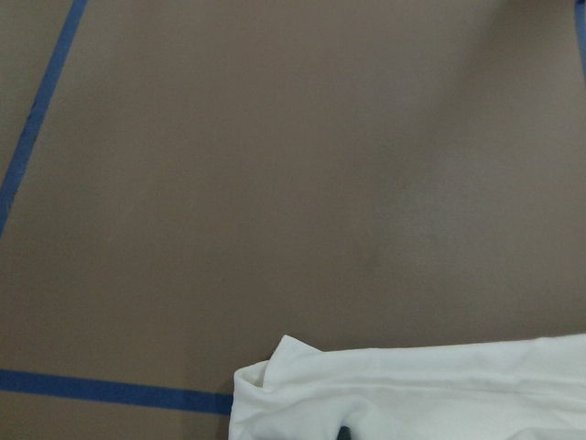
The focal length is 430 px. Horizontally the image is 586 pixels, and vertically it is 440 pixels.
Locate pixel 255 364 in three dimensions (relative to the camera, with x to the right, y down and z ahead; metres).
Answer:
(-0.019, 0.072, 0.216)

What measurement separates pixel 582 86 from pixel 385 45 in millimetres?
148

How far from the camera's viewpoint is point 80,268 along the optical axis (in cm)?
22.5

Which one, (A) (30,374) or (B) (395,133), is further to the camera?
(B) (395,133)

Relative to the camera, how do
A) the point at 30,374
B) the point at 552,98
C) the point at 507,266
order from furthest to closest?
the point at 552,98, the point at 507,266, the point at 30,374

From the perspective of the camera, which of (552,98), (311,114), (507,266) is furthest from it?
(552,98)

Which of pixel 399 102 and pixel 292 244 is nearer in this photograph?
pixel 292 244

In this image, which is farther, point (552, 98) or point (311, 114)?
point (552, 98)

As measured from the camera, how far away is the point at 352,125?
27.3cm

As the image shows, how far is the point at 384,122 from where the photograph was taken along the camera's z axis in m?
0.277

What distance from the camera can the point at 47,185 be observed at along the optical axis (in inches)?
9.40

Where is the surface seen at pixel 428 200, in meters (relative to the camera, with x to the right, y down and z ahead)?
(0.083, -0.014, 0.260)

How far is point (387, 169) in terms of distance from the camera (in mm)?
265

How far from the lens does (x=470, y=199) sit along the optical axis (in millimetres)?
263

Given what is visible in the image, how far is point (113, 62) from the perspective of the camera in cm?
27.2

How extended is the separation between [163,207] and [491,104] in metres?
0.227

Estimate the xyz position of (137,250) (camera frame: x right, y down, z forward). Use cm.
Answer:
(-8.4, 1.5, 23.1)

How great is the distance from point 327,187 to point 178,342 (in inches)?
4.74

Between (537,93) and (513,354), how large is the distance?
187 mm

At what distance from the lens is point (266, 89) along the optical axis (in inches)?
10.87

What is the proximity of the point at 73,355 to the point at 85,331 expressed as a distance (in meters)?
0.012

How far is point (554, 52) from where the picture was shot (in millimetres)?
316

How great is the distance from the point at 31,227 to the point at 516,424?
0.900 feet
